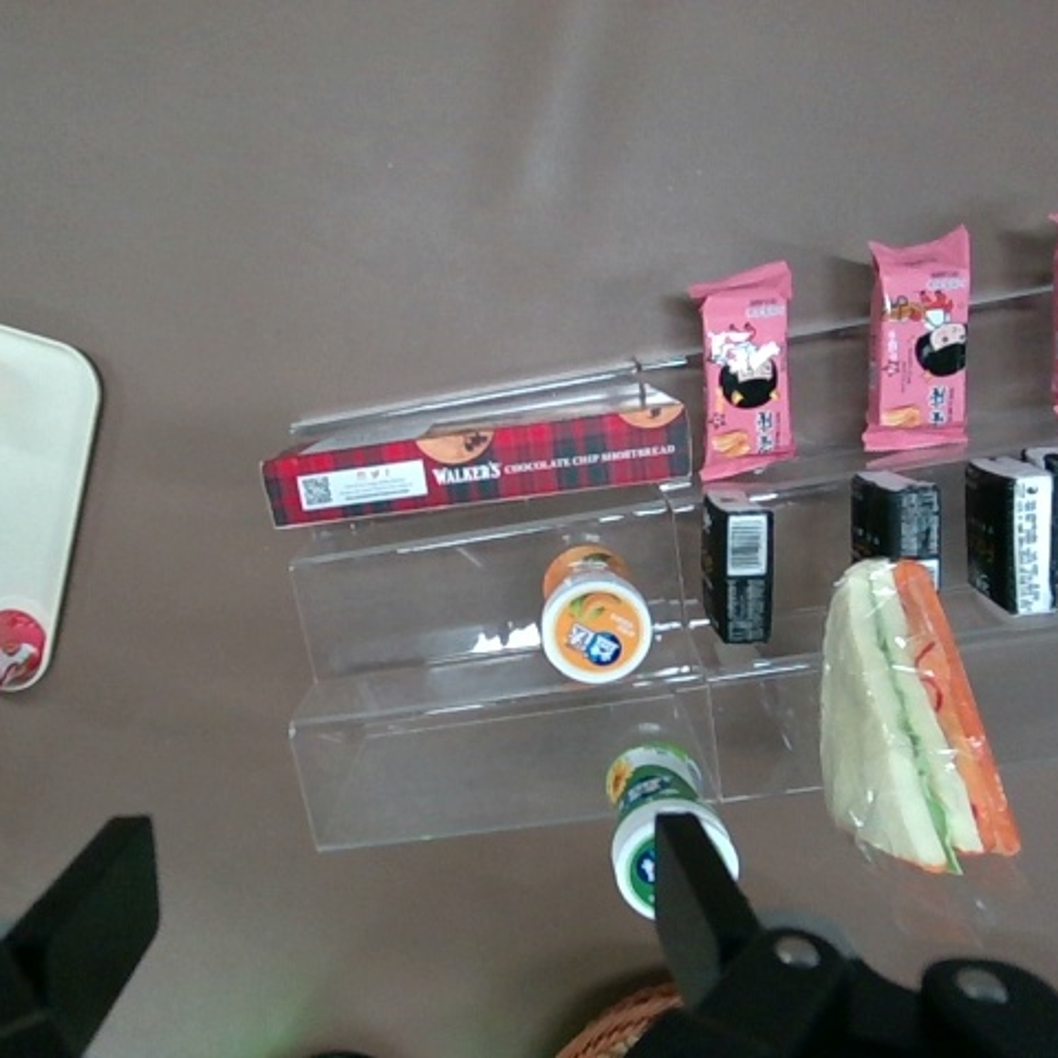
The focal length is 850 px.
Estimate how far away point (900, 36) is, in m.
0.52
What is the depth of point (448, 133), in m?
0.55
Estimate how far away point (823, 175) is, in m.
0.54
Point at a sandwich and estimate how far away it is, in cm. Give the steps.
Position in the image: (913, 787)
Endpoints: (844, 579), (940, 872)
Span in the image = √((940 − 844)² + (872 − 579)²) = 308 px
Real span ≈ 13.7 cm
Depth = focal length × real span ÷ span in the image = 850 × 13.7 ÷ 308 = 37.8 cm
